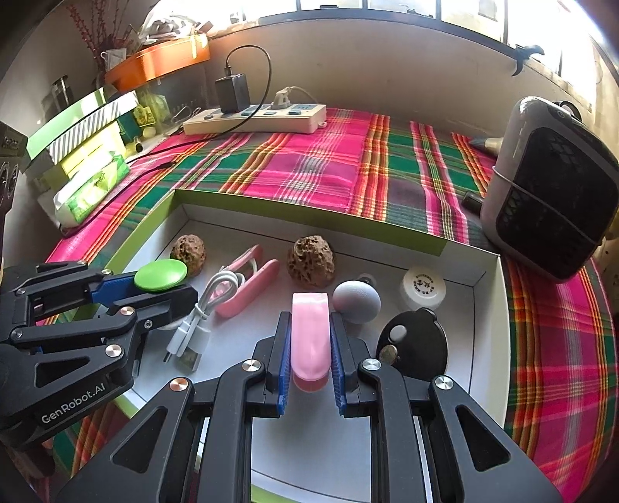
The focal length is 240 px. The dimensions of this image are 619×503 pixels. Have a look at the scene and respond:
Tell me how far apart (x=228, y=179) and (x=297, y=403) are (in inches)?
8.52

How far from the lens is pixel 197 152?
0.298 meters

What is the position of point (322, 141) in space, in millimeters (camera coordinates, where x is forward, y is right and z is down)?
(280, 19, -152)

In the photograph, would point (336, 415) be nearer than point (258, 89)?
Yes

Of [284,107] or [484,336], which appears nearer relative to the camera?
[484,336]

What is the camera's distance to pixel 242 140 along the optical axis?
302mm

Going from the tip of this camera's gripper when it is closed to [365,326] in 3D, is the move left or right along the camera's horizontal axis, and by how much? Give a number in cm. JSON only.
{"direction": "right", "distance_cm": 3.1}

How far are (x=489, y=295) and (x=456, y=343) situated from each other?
0.035 m

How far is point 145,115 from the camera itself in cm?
38.7

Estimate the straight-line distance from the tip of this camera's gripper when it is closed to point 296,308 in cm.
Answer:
2.2

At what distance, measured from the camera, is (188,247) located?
14.6 cm

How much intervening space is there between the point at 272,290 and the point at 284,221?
0.045 m

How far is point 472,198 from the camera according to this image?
0.615 ft

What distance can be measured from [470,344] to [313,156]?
23.5 cm

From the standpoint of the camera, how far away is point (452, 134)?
313mm

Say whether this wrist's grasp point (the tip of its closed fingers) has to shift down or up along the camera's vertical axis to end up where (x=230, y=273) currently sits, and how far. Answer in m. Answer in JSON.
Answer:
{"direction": "up", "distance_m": 0.029}

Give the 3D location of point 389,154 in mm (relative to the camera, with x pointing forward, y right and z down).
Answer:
(256, 98, -127)

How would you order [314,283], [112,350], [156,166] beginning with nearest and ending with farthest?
1. [112,350]
2. [314,283]
3. [156,166]

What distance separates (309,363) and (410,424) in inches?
2.00

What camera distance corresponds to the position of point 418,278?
12.3 centimetres

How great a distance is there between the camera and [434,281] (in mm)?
121

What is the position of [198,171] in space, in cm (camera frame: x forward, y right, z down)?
(25.6, -13.3, -10.8)

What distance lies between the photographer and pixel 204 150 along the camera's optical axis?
11.76 inches

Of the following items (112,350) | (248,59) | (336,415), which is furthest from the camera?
(248,59)

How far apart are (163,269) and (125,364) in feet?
0.217

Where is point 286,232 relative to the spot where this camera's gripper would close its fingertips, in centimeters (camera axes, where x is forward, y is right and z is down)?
(3.1, -1.6, -5.5)

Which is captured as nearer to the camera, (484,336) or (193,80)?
(484,336)
